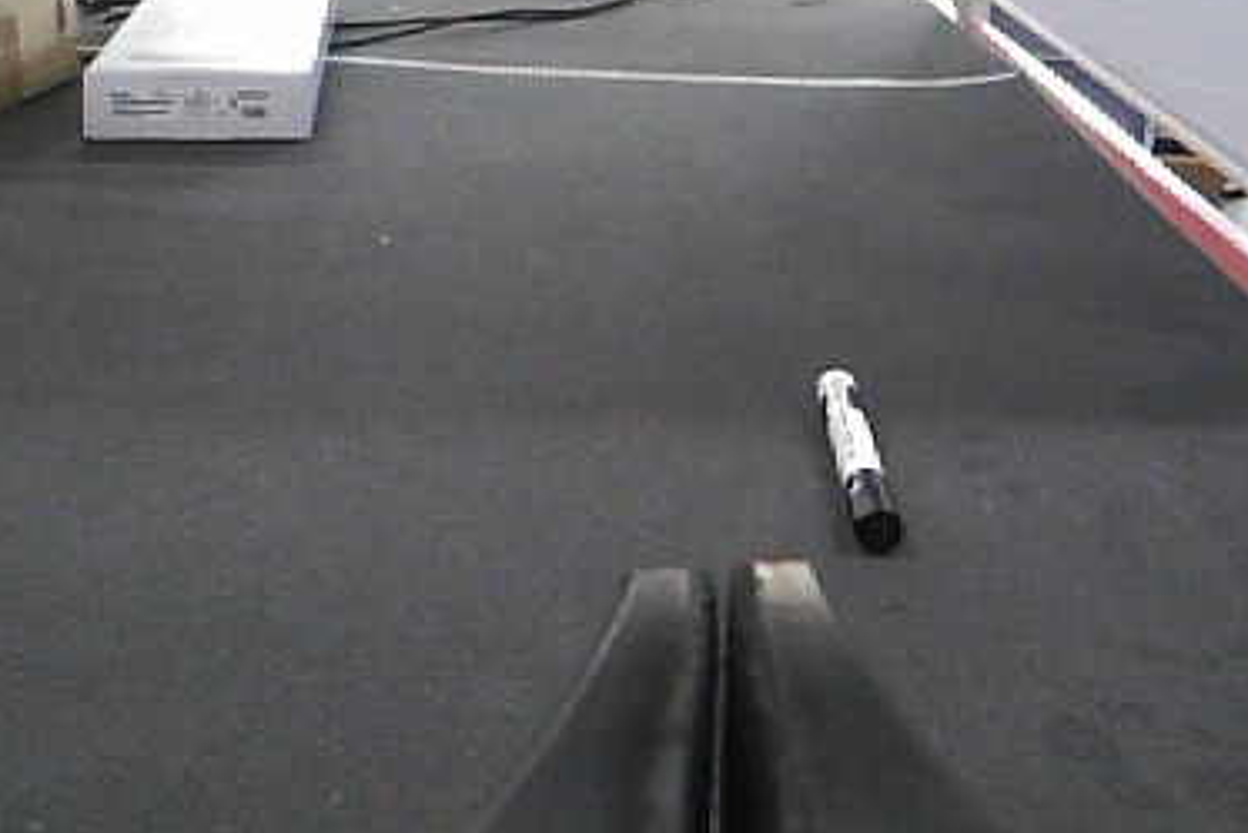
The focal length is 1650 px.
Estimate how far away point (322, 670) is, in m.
0.488
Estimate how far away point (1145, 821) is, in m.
0.438
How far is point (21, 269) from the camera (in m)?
0.821
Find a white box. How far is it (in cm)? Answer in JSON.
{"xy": [219, 58], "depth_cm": 110.3}
